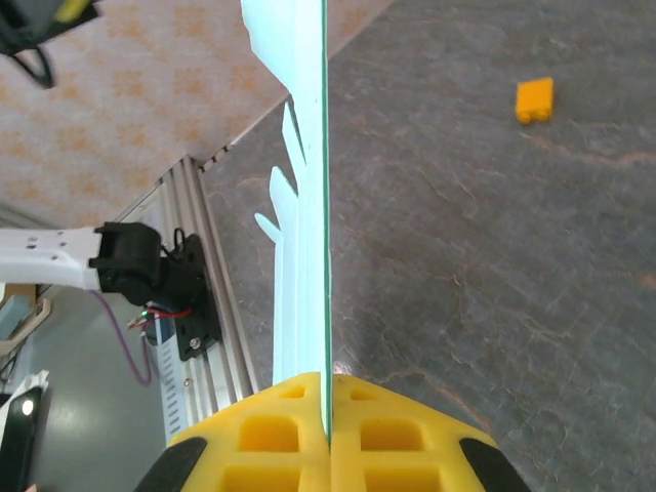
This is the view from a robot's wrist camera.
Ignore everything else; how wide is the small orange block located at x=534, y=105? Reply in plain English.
The physical width of the small orange block located at x=534, y=105 comes out to 33 mm.
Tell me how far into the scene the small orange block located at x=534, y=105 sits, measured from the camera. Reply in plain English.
The small orange block located at x=534, y=105 sits 400 mm from the camera.
